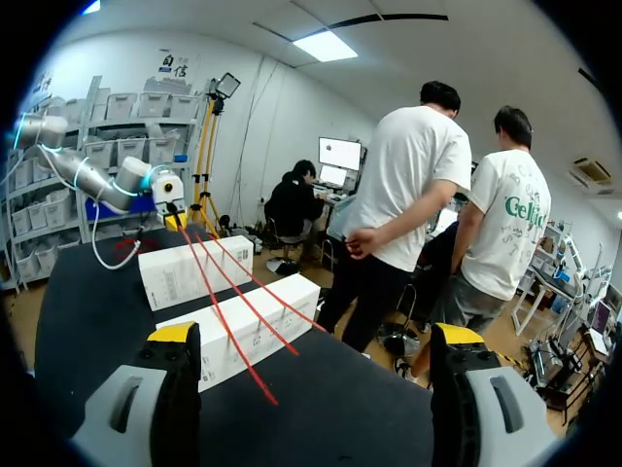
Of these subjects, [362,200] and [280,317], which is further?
[362,200]

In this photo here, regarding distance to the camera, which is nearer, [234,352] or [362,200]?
[234,352]

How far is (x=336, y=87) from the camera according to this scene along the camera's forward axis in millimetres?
3022

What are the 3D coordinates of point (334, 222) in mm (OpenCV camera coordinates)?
(130, -112, 1457)

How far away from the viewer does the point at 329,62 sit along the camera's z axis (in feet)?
6.976

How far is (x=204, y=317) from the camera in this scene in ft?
0.766

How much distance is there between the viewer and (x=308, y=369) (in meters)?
0.302

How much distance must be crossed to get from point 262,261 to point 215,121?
5.332 feet

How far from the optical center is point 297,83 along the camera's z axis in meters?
2.586

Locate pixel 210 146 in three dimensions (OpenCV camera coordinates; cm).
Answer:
(-110.9, -95.6, 178.3)

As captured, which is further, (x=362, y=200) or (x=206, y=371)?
(x=362, y=200)

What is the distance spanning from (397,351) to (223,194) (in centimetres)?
261.8

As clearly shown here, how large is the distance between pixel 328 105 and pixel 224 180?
2392 millimetres

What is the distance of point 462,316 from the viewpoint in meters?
0.715

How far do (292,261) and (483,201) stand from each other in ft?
6.099

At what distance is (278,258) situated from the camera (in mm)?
2267

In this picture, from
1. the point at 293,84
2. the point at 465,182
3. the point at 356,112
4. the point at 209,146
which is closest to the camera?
the point at 465,182

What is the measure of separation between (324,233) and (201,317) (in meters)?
1.254

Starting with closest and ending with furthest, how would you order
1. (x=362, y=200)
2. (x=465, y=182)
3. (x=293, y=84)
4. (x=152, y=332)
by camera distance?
(x=152, y=332)
(x=465, y=182)
(x=362, y=200)
(x=293, y=84)

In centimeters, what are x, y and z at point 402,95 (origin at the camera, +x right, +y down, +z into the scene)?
(150.0, -246.7, 269.7)

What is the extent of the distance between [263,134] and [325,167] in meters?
1.020

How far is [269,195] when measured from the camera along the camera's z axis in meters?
3.109

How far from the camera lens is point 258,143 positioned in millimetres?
2584
